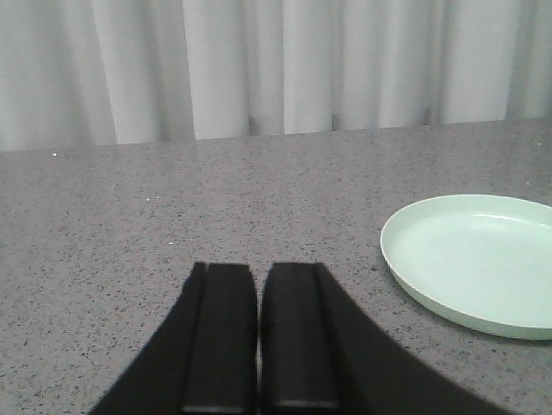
The spot at pixel <6, 177> is it farther from camera than the spot at pixel <313, 345>? Yes
What is the Euclidean distance between the spot at pixel <362, 267> and the spot at pixel <464, 410>? Approx. 14.5 inches
camera to the spot at pixel <129, 336> distance pls Approx. 14.6 inches
